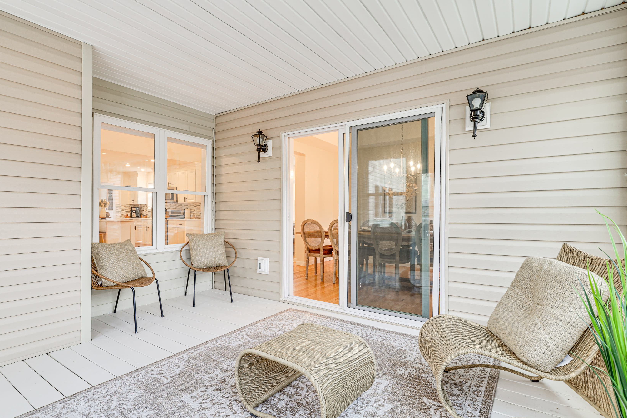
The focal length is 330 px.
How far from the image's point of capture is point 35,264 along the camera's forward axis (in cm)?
249

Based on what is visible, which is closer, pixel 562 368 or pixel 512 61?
pixel 562 368

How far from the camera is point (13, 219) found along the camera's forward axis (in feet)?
7.83

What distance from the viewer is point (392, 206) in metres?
3.45

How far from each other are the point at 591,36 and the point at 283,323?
347 centimetres

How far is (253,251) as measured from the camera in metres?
4.39

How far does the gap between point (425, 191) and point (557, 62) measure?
1.39 meters

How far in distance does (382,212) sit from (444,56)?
1.56 m

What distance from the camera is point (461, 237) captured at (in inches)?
120

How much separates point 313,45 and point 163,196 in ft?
8.52

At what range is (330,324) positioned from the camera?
129 inches

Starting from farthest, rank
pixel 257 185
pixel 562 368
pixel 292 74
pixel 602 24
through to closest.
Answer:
pixel 257 185 > pixel 292 74 > pixel 602 24 > pixel 562 368

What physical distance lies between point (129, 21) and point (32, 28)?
30.9 inches

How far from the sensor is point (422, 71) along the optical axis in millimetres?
3245

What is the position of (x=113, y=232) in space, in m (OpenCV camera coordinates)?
(-2.31, 0.27, 3.64)

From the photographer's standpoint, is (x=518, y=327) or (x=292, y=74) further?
(x=292, y=74)

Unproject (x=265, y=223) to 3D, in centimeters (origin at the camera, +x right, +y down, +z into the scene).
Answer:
(-65, 19, 428)

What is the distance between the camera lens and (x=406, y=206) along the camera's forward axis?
337 cm

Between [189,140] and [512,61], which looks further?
[189,140]

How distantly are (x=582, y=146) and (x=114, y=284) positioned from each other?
4203mm

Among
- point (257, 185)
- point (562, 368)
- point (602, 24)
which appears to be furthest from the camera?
point (257, 185)

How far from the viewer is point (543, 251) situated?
2.71 metres

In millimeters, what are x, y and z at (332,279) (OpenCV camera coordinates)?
(298, 1210, 5582)
